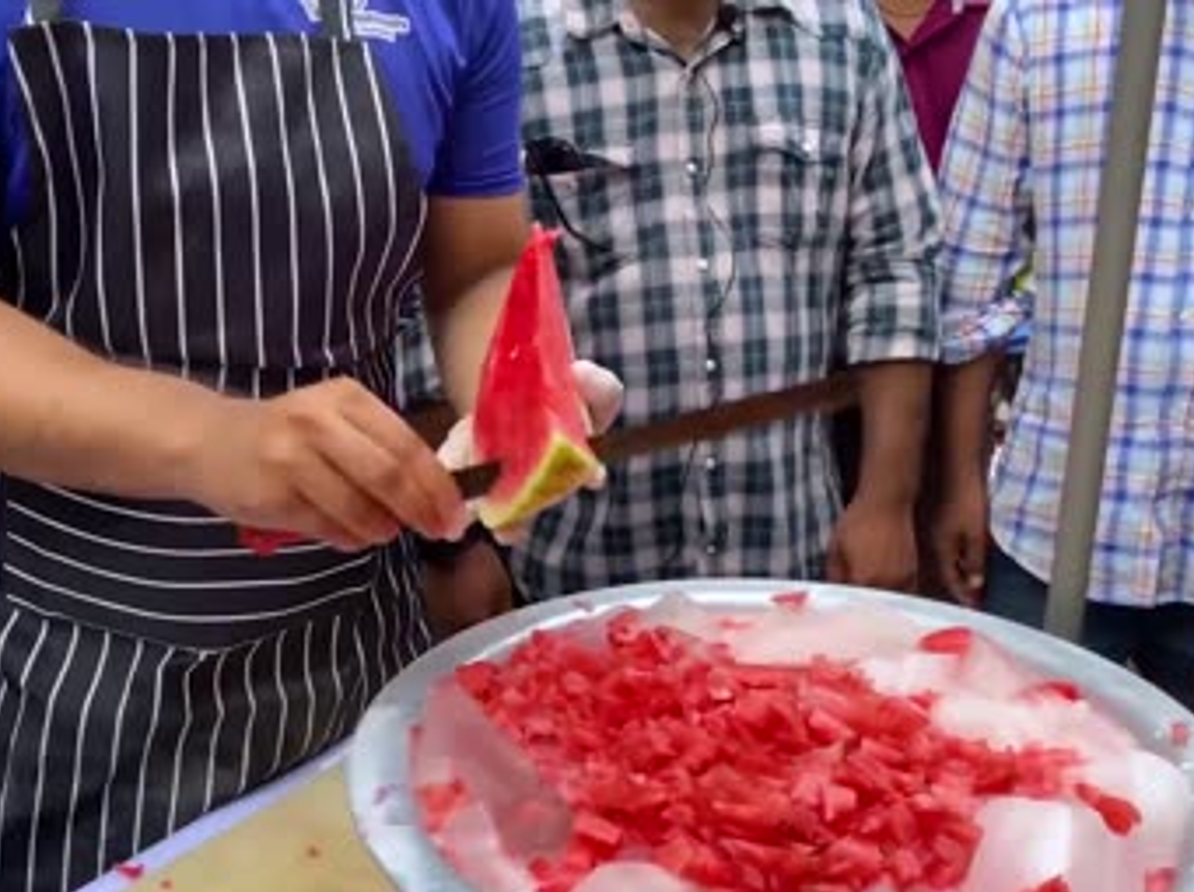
Query: Say the depth of point (22, 57).
Result: Roughly 1.61 m.
Query: Say the depth of the watermelon slice.
Result: Roughly 1.48 m.
Query: Say the depth of point (1080, 757).
Result: Roughly 1.48 m.
Query: Say the depth of point (159, 750).
Result: Roughly 1.76 m.
